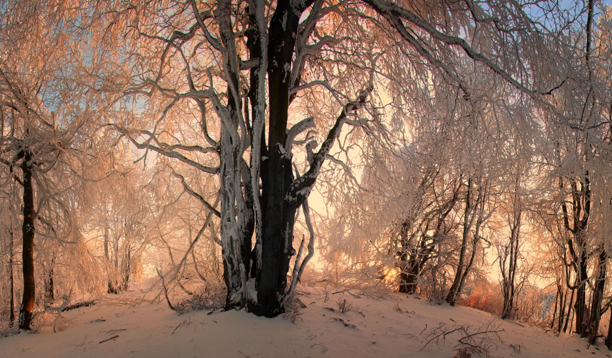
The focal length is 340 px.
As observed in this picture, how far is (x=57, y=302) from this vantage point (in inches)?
325

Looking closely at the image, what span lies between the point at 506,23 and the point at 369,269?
5779 millimetres

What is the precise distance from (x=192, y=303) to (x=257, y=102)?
3.46m

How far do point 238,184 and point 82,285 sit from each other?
526cm

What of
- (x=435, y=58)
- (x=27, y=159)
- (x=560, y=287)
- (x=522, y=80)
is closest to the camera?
(x=522, y=80)

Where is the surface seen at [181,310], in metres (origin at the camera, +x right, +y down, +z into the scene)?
(-2.00, 2.11, 5.50)

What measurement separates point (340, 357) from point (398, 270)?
22.7ft

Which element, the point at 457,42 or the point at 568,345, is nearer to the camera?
the point at 457,42

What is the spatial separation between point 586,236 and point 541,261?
112 inches

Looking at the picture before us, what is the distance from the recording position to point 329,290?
7469 mm

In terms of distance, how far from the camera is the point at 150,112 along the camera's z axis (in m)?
6.89

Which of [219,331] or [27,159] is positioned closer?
[219,331]

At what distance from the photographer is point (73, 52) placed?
5703mm

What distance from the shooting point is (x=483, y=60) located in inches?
157

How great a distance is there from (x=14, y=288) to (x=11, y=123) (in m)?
6.47

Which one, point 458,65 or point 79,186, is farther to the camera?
point 79,186

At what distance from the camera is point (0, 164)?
597cm

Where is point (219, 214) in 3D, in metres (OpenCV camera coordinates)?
(-1.43, 0.58, 5.64)

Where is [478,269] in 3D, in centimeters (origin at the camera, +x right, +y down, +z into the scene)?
(482, 253, 959)

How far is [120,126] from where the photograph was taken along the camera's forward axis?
5.55 meters

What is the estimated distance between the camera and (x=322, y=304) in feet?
19.5

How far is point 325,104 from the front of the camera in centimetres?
730

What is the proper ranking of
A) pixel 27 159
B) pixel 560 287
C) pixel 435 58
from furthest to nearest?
pixel 560 287 → pixel 27 159 → pixel 435 58
